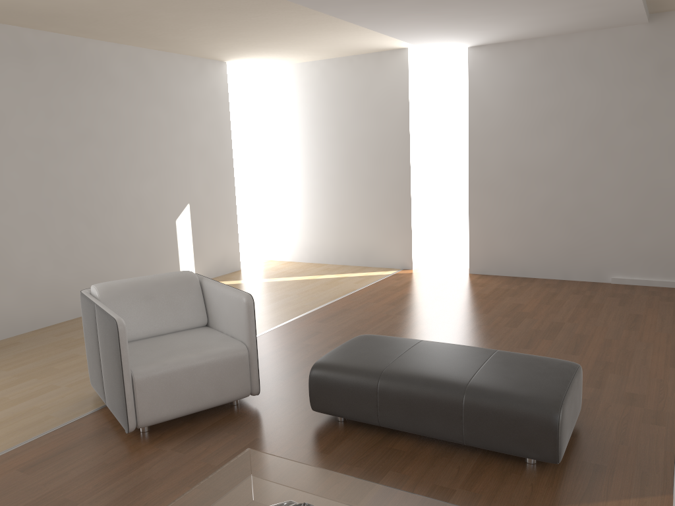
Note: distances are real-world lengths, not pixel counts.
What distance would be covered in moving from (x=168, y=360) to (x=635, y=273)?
189 inches

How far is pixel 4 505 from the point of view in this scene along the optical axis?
2.50 metres

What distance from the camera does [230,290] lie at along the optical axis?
3458 millimetres

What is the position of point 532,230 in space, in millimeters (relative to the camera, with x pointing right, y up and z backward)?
(2107, 246, -6322)

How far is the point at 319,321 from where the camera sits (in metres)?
5.06

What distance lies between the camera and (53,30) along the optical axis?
511 cm

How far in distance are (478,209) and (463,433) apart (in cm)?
423

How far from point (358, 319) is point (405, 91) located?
3.05 meters

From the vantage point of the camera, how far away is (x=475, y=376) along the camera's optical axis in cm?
279

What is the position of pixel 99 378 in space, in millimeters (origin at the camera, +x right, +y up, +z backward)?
(-1382, -728, -3389)

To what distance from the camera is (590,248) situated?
6.06m

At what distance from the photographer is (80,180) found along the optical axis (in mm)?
5491

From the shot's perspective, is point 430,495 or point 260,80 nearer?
point 430,495

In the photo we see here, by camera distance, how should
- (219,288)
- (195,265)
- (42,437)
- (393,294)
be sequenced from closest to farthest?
1. (42,437)
2. (219,288)
3. (393,294)
4. (195,265)

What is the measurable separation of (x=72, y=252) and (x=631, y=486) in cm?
487

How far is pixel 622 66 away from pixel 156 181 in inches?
191

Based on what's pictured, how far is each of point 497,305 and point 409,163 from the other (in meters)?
2.28

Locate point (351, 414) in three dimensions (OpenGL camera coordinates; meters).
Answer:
(0.07, -0.83, -3.00)

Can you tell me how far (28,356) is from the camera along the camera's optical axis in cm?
446

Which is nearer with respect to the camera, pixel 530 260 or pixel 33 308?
pixel 33 308

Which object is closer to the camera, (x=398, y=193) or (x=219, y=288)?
(x=219, y=288)

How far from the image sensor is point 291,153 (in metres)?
7.73

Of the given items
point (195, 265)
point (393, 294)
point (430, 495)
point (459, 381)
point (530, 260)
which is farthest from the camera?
point (195, 265)
